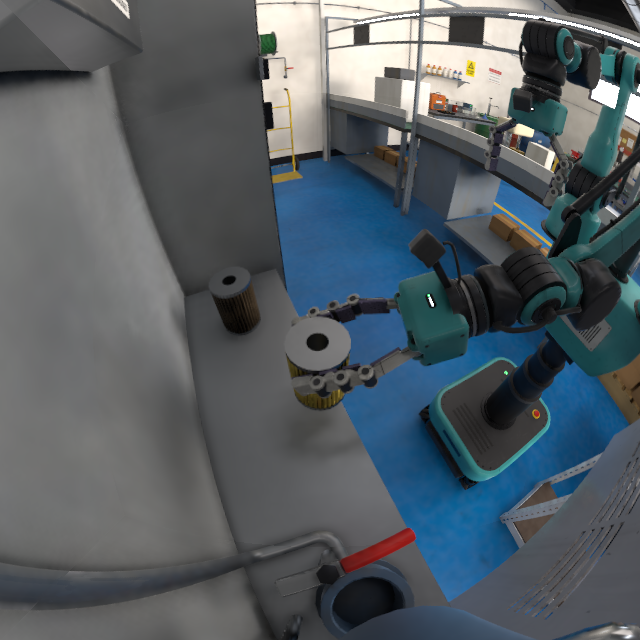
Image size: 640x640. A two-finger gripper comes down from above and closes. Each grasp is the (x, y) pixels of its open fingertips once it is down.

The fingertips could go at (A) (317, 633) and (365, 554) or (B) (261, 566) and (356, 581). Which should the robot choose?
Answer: B

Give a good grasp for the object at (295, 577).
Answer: [[300, 556], [317, 595]]

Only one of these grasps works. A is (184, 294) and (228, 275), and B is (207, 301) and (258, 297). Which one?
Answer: B

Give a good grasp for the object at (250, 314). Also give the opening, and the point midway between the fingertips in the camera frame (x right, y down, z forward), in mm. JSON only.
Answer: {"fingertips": [[208, 302], [258, 285]], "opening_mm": 90, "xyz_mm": [-144, -43, 467]}

